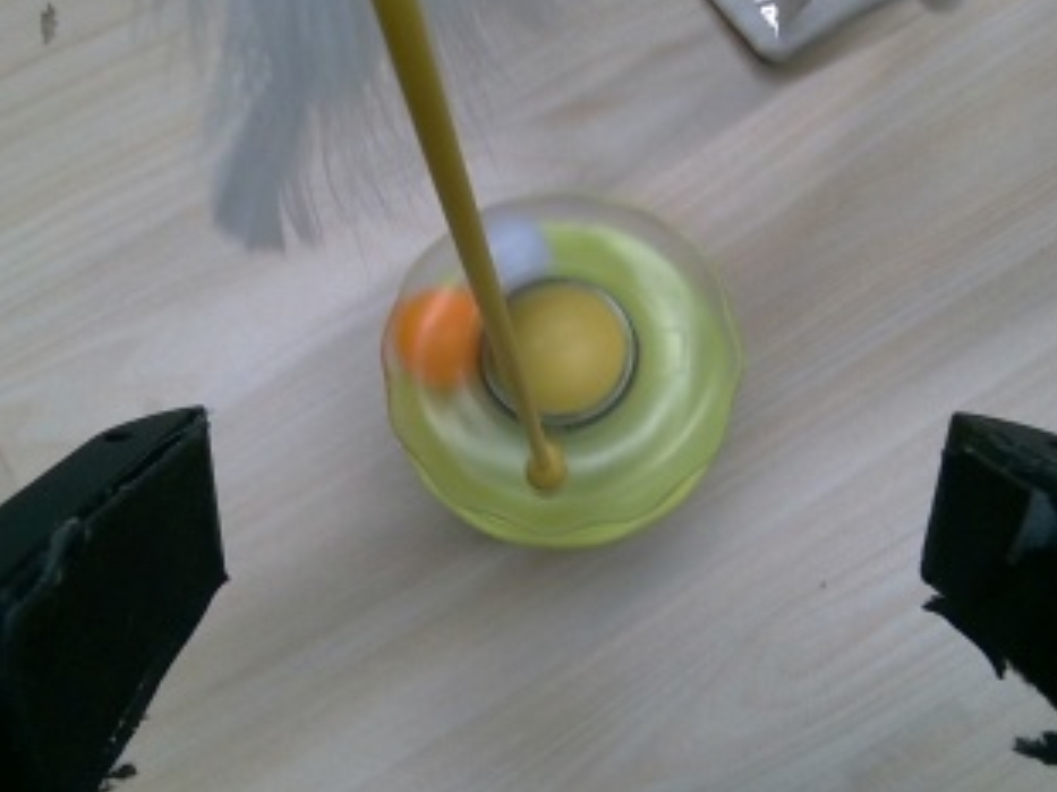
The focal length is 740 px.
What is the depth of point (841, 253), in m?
0.24
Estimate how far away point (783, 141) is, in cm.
24.5
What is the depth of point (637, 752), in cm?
21.1
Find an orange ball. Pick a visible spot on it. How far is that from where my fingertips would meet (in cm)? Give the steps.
Where the fingertips would meet: at (566, 447), depth ≈ 11.4 cm
Orange ball: at (436, 321), depth ≈ 17.9 cm
Forward = object depth − fingertip depth = 17.9 − 11.4 = 6.5 cm
Right of the fingertips ≈ -2.6 cm
Down from the fingertips ≈ -2.6 cm
Total distance = √(forward² + right² + down²) = √(6.5² + (-2.6)² + (-2.6)²) = 7.5 cm
